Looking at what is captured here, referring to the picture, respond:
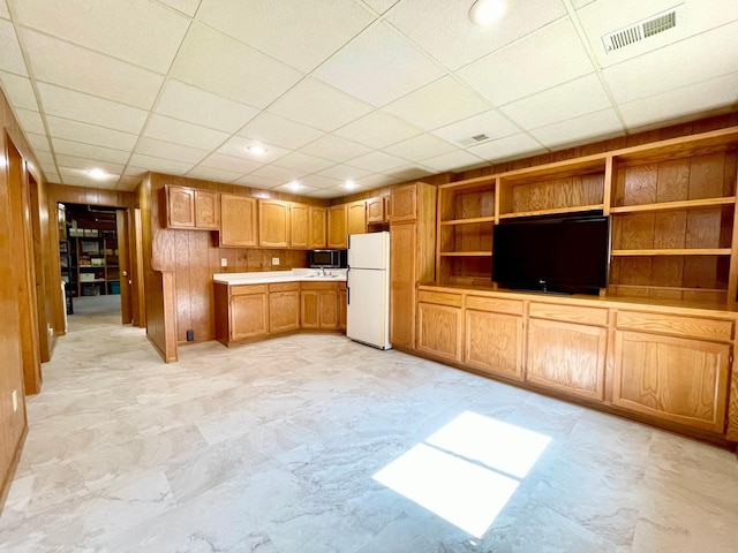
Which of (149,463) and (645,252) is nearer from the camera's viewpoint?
(149,463)

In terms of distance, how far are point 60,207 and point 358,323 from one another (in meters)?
8.43

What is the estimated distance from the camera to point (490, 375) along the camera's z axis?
139 inches

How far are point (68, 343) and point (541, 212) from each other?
6736 millimetres

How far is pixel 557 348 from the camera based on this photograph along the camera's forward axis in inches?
119

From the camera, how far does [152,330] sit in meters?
4.81

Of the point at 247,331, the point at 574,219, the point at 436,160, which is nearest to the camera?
the point at 574,219

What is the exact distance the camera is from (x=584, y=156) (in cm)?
339

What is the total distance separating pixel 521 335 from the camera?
10.7ft

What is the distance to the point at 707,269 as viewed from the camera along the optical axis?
2.81m

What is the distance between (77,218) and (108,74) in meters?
11.4

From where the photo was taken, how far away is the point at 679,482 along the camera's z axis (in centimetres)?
190

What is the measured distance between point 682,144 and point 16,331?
17.5 ft

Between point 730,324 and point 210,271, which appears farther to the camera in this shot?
point 210,271

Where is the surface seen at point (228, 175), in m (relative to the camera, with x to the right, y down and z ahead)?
(-2.01, -1.45, 4.59)

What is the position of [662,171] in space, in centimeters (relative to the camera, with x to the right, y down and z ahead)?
(276, -99, 300)

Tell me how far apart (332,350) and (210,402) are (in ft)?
6.09

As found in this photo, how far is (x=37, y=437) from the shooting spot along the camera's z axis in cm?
232

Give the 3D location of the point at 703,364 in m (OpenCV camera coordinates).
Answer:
(2.42, 0.64, 2.31)

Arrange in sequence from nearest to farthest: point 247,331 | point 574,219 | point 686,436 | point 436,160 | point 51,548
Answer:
point 51,548 < point 686,436 < point 574,219 < point 436,160 < point 247,331

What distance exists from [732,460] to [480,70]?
3.07 m

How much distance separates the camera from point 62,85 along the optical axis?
7.16 ft

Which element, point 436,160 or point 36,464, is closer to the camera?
point 36,464
